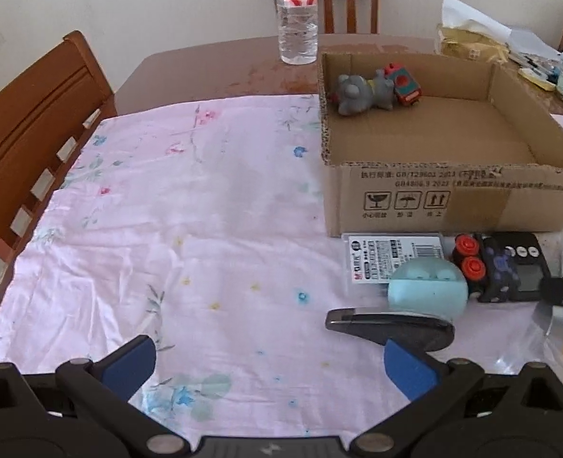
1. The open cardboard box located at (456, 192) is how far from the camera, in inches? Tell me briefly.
Somewhere near 9.6 in.
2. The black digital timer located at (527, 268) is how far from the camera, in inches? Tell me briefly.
Somewhere near 9.7 in.
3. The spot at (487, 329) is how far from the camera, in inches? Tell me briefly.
Somewhere near 8.8 in.
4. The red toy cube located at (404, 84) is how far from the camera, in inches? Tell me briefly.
Somewhere near 14.4 in.
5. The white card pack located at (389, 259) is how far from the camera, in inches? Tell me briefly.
Somewhere near 10.3 in.
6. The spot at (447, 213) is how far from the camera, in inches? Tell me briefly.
Somewhere near 10.3 in.
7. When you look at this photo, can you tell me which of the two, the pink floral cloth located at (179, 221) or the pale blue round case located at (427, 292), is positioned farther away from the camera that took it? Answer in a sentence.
The farther one is the pink floral cloth.
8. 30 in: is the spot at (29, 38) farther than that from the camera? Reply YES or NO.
YES
